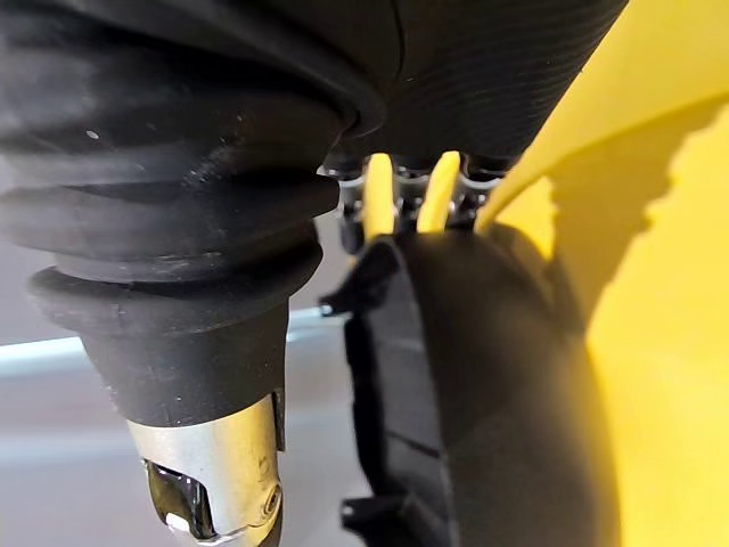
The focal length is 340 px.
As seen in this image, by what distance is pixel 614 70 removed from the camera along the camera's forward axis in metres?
0.144

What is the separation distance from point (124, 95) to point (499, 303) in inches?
5.46

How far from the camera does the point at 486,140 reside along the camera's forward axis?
3.76 inches

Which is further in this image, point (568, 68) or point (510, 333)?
point (510, 333)

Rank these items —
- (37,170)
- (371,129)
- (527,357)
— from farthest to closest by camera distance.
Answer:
(527,357)
(371,129)
(37,170)

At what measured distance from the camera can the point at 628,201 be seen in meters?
0.156

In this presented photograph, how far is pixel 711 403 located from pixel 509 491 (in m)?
0.094

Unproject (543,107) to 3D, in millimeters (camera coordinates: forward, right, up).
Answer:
(87, 48, 46)

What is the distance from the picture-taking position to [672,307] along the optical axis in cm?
14.7

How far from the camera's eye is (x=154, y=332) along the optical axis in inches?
2.20

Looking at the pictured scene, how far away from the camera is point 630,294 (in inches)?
6.34

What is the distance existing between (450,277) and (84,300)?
0.117 meters

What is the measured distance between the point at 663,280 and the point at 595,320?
0.035 m

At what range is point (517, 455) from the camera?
0.121m

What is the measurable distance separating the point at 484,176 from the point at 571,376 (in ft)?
0.331

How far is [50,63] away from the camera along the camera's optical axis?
3.5cm

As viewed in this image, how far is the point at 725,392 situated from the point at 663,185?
0.283ft

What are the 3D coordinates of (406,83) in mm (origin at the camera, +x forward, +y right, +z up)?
(70, 10, 42)

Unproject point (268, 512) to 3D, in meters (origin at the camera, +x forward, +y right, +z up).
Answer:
(0.089, -0.023, -0.058)

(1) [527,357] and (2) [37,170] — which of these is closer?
(2) [37,170]

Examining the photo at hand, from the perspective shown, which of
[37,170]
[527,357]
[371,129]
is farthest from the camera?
[527,357]

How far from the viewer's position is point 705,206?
0.134 m
